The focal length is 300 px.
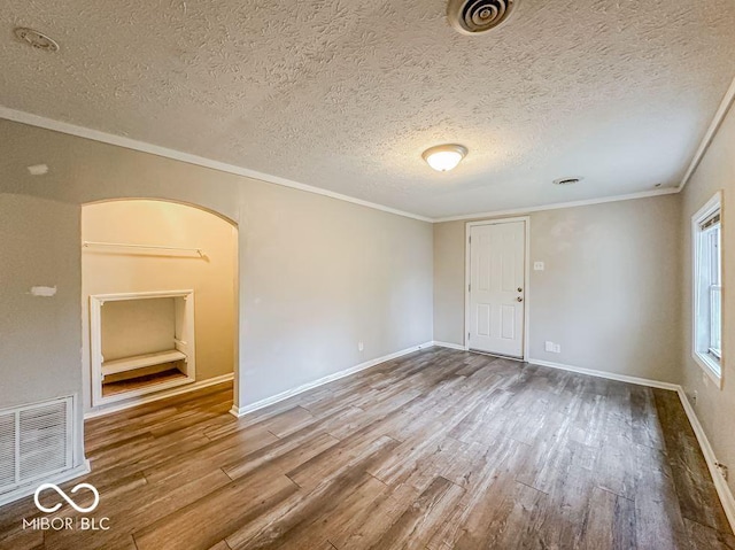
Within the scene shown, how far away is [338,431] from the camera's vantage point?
2.62 meters

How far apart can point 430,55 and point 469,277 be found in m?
4.19

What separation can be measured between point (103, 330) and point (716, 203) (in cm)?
575

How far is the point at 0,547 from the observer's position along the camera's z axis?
4.94ft

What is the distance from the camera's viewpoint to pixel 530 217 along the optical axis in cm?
452

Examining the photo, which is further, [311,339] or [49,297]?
[311,339]

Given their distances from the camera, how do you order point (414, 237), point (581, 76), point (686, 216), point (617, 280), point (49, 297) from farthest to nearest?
point (414, 237)
point (617, 280)
point (686, 216)
point (49, 297)
point (581, 76)

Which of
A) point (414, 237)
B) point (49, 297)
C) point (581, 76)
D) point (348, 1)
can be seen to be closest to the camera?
point (348, 1)

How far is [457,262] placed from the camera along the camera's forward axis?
530 cm

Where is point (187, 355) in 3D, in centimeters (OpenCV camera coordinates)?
(-216, 97, 360)

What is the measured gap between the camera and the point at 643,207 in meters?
3.67

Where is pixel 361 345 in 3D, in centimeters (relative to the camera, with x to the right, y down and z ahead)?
(-9, 99, 425)

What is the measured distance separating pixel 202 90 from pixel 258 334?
7.07 feet

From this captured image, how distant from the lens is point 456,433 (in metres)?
2.60

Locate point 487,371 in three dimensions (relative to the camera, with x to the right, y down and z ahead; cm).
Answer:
(166, 134, 415)

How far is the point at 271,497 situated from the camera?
1846mm

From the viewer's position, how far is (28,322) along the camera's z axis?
188 cm

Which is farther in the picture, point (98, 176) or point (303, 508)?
point (98, 176)

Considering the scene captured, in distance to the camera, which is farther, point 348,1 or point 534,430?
point 534,430

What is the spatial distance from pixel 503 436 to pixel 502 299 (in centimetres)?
269

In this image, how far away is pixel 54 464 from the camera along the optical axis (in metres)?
1.96

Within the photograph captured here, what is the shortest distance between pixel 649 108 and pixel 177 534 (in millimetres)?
3603

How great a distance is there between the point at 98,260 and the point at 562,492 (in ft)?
14.3
